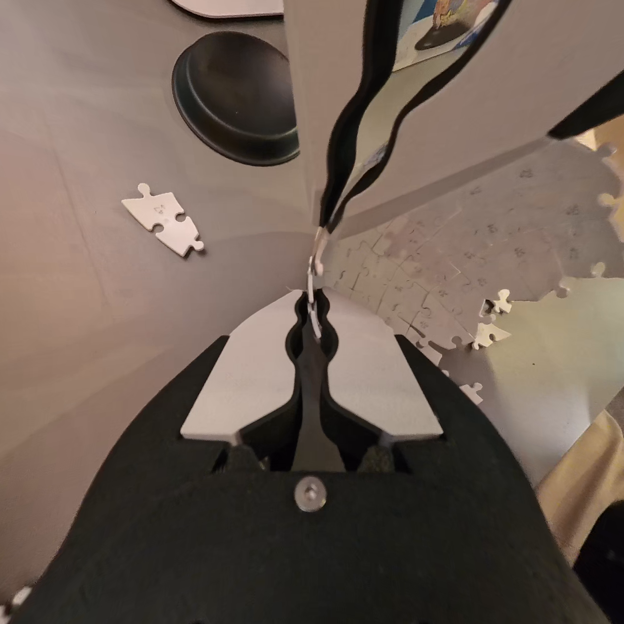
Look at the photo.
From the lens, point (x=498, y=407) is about 203 millimeters away.
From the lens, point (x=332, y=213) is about 91 millimeters away.
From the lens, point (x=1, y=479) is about 111 millimeters away.
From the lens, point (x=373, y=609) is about 37 millimeters away.
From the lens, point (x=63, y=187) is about 134 millimeters away.
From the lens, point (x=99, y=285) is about 132 millimeters away.
